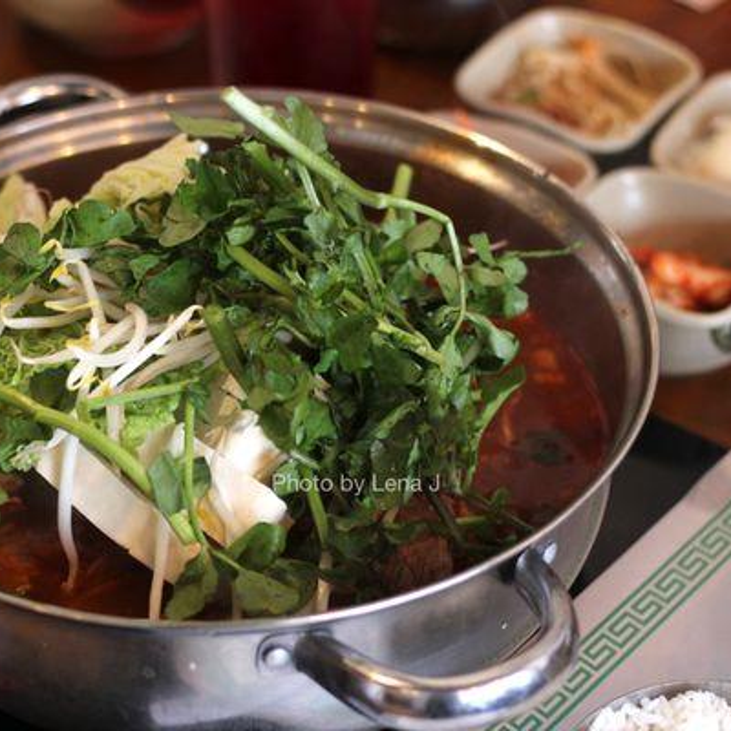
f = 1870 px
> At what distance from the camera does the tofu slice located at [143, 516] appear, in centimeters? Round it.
55 cm.
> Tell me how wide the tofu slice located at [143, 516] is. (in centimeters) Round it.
4 cm.
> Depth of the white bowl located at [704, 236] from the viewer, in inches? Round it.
29 in.
